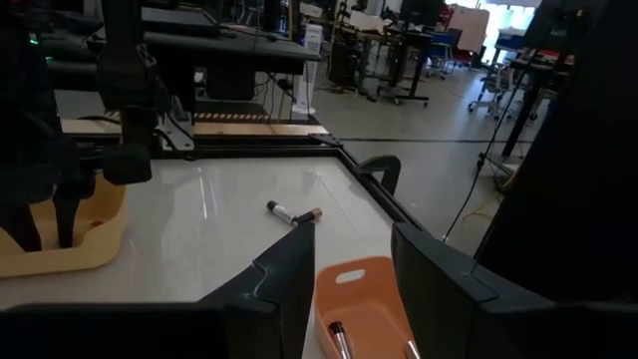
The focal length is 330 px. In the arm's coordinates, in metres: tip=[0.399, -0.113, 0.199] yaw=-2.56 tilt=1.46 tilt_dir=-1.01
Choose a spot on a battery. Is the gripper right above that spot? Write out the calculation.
Battery: at (342, 346)
Where the gripper would land: below the image
Error right in the image ≈ 0.038 m
Error up in the image ≈ 0.101 m
Image right, in the arm's axes = (cos(yaw), sin(yaw)) = (cos(-2.56), sin(-2.56)) = (-0.836, -0.549)
Image up, in the arm's axes = (-sin(yaw), cos(yaw)) = (0.549, -0.836)
Move = error right * image right + error up * image up = 0.038 * (-0.836, -0.549) + 0.101 * (0.549, -0.836) = (0.024, -0.105) m
Goal = tip + move = (0.399, -0.113) + (0.024, -0.105) = (0.423, -0.218) m
Length of the move = sqrt(0.024^2 + (-0.105)^2) = 0.108 m
Lined up (within 0.02 m)? 0.108 >= 0.02, so no
